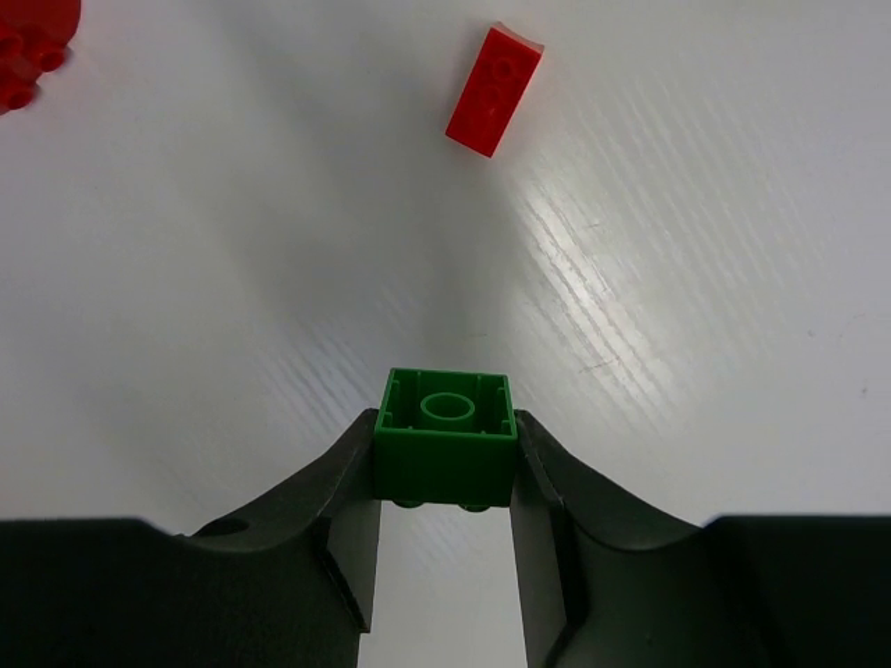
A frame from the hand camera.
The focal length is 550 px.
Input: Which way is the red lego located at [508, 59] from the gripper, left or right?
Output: I'm going with right.
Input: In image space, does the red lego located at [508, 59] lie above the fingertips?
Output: Yes.
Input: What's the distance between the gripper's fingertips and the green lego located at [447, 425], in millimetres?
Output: 25 millimetres from the fingertips.
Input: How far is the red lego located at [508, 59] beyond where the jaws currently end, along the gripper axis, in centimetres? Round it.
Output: Estimated 7 centimetres.
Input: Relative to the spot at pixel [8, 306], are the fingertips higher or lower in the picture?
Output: The fingertips are lower in the picture.
